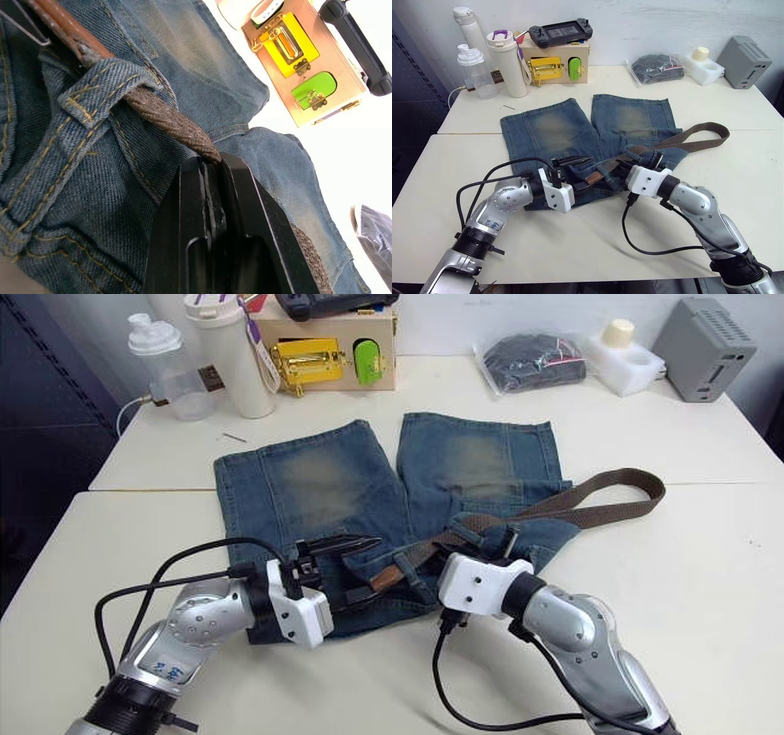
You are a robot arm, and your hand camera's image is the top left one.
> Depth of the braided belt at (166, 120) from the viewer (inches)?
3.4 inches.
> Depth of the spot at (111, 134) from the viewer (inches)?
3.6 inches.
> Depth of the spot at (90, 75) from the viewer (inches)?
2.9 inches.
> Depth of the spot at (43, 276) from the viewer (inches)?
3.0 inches.
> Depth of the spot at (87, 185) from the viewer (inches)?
3.3 inches.
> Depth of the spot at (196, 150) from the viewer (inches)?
3.5 inches.
